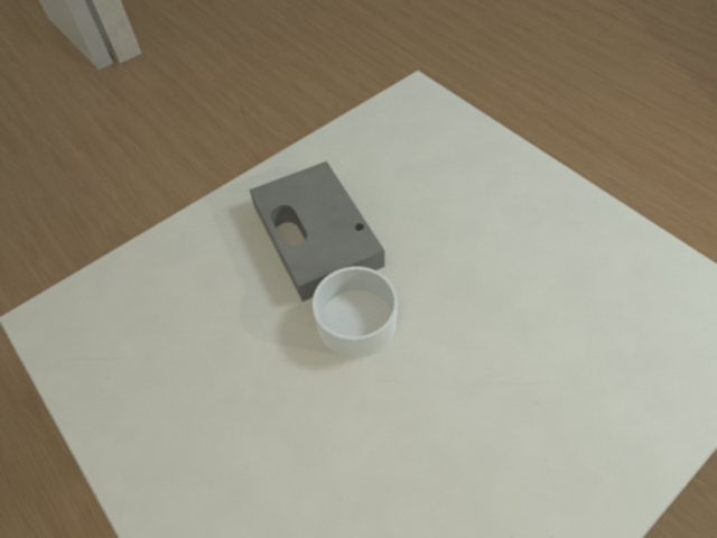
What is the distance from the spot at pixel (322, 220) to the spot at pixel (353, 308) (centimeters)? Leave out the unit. 14.0
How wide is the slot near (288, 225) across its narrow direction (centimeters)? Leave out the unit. 3.7
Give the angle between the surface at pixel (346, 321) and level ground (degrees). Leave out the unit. 0
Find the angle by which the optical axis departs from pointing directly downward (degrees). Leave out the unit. 35
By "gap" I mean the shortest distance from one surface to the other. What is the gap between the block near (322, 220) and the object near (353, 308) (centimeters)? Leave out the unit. 1.0
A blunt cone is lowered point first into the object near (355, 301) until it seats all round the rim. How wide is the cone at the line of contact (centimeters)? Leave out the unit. 10.1
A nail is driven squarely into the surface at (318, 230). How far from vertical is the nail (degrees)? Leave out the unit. 0
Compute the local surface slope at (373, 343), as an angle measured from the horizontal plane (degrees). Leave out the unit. 89
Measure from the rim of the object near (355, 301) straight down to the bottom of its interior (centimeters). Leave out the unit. 4.9
